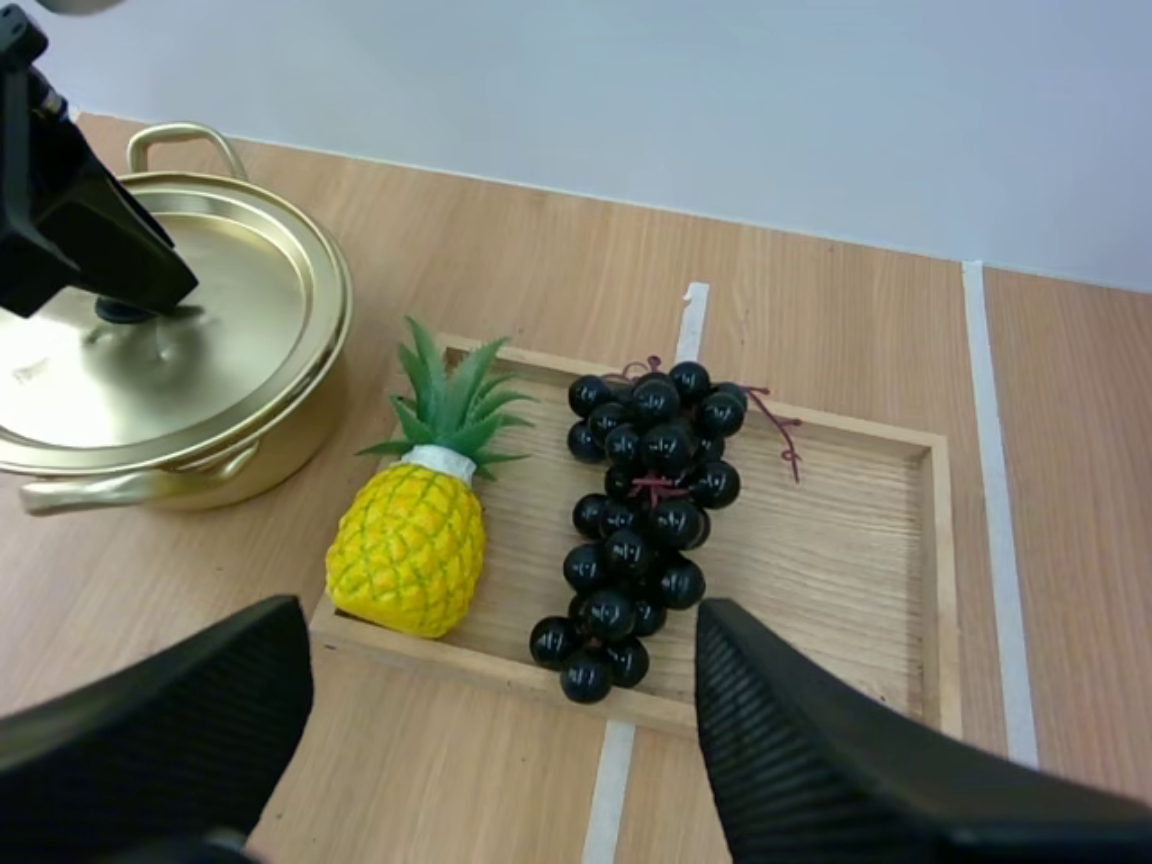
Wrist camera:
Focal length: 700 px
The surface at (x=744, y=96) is 84 millimeters above the tabletop.
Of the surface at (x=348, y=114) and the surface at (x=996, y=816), the surface at (x=996, y=816) is higher.
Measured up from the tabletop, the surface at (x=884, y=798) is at 244 millimeters.
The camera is 309 millimeters above the tabletop.
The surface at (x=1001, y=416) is 0 millimeters above the tabletop.
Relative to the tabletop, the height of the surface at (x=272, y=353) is 70 millimeters.
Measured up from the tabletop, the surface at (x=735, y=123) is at 67 millimeters.
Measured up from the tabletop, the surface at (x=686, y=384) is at 47 millimeters.
